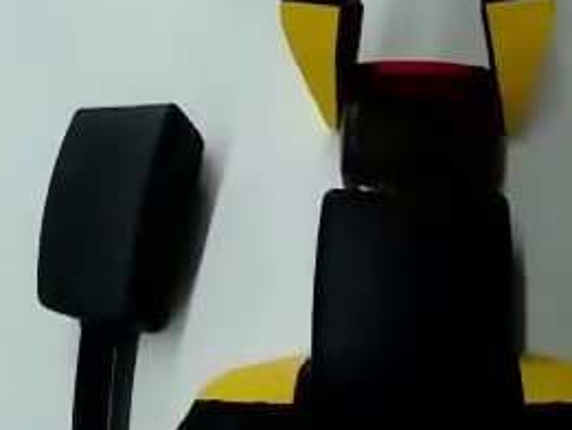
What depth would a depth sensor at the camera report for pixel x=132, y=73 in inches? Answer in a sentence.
The depth is 8 in.
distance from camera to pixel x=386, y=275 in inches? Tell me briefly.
Depth: 4 in.
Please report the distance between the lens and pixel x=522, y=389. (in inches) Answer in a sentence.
The depth is 3 in.
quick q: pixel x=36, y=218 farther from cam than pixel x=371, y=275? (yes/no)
yes
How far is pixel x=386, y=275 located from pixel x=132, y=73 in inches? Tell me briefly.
Estimated: 6 in.
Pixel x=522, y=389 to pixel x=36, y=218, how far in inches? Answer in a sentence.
The distance is about 7 in.
